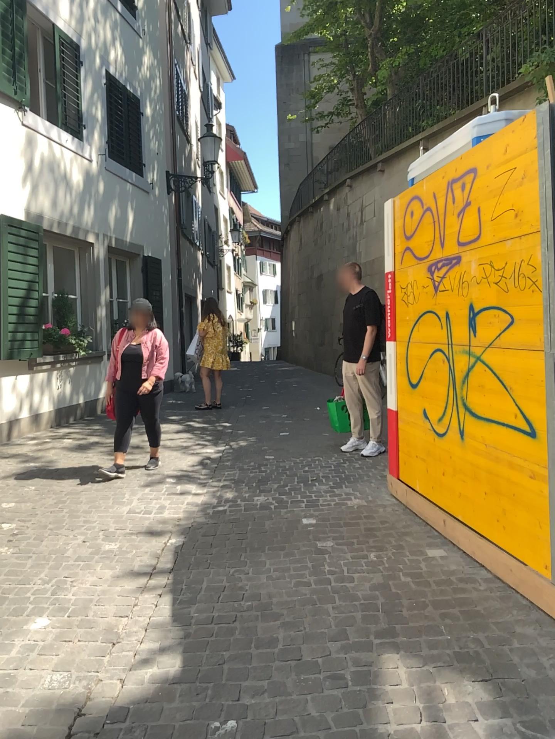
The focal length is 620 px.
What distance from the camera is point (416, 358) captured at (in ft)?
13.4

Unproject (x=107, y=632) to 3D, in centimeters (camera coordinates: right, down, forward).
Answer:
(-75, 116, 271)

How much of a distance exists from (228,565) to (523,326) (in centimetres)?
197

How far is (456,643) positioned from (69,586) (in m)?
1.90

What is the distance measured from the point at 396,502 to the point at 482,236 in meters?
2.07

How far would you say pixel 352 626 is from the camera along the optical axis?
2.67 metres

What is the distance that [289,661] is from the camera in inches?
95.7

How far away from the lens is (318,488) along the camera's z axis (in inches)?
191

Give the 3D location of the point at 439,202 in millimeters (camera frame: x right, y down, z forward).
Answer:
(927, -954, 3578)

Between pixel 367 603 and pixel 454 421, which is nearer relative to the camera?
pixel 367 603

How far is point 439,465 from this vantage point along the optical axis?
3.78 m

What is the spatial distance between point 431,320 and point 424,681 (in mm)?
2151

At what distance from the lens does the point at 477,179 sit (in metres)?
3.09

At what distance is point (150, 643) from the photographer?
103 inches

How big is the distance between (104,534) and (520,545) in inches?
97.3

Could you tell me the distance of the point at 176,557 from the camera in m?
3.56

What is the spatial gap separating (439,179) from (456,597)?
7.38 ft

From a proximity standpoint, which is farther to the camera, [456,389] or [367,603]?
[456,389]

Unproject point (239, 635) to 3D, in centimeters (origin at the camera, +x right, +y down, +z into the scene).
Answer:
(-17, 114, 265)

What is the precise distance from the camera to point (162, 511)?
442 centimetres
